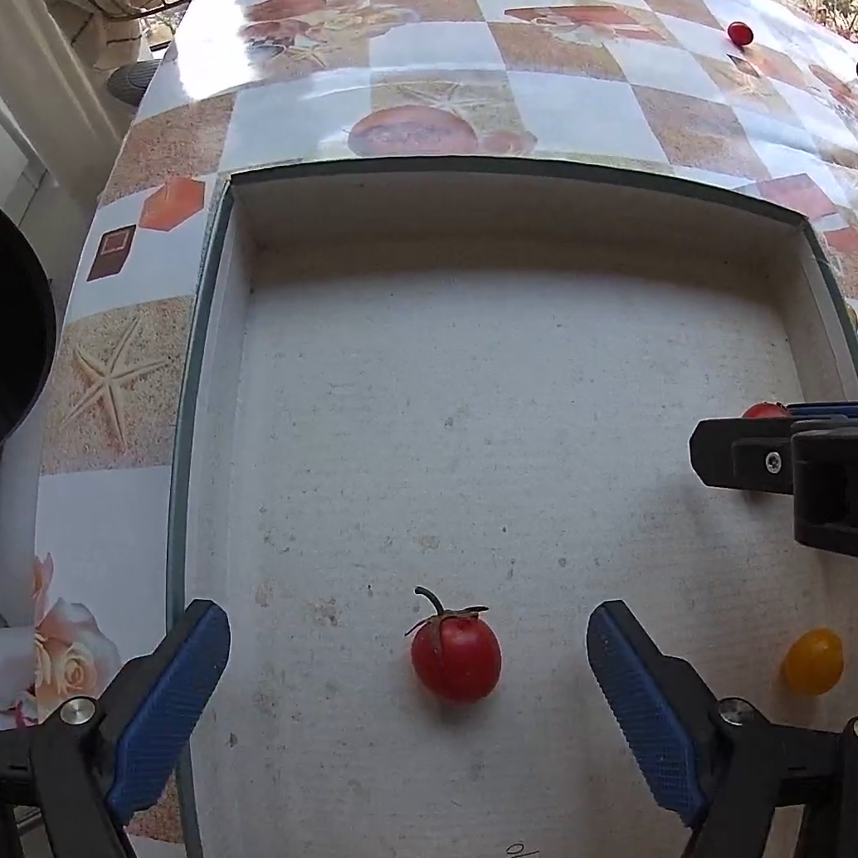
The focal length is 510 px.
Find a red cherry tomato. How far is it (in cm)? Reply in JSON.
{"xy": [455, 650], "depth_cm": 11.4}
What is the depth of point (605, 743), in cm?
12.3
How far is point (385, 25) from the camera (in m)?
0.206
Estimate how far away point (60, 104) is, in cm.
58.1
